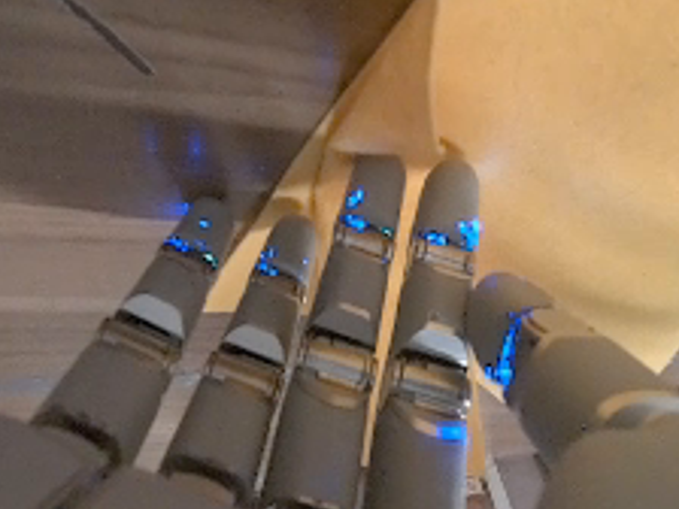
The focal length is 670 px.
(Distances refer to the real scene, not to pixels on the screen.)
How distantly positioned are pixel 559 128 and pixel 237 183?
70 millimetres

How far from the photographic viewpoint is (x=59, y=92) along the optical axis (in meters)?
0.12

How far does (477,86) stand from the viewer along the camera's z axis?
0.442 feet

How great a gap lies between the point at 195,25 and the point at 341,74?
0.089 feet

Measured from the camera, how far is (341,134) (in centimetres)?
13.9

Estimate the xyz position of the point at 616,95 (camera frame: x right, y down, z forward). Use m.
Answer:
(0.057, -0.029, 0.144)

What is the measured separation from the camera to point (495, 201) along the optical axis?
166 millimetres

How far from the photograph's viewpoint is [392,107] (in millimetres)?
135

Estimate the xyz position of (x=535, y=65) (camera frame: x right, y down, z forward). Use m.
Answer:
(0.037, -0.032, 0.133)

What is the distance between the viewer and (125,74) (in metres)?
0.12

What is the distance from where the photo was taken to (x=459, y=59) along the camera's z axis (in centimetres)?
12.8

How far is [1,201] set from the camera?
14.0cm

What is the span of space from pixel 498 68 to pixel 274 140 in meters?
0.04

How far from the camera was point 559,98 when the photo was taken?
5.58 inches

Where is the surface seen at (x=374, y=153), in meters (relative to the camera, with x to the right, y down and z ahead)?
(0.007, -0.019, 0.144)
